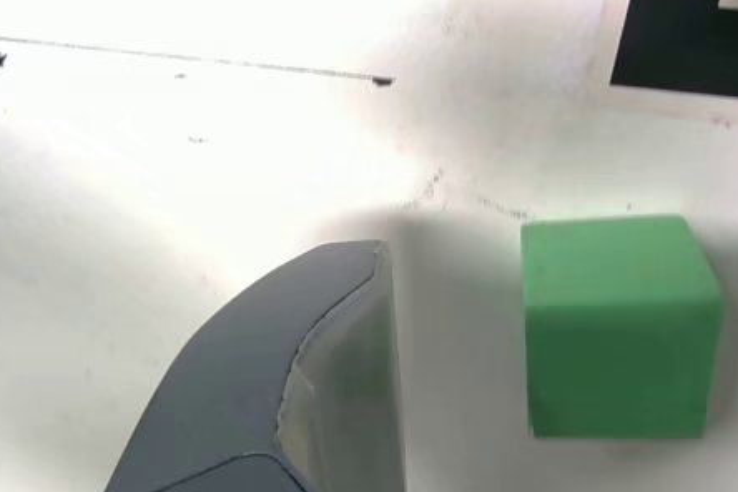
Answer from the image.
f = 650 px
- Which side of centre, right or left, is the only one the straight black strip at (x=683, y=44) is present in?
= right
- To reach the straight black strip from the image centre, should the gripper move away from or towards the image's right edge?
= towards
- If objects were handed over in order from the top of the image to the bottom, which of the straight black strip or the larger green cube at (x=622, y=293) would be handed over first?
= the straight black strip
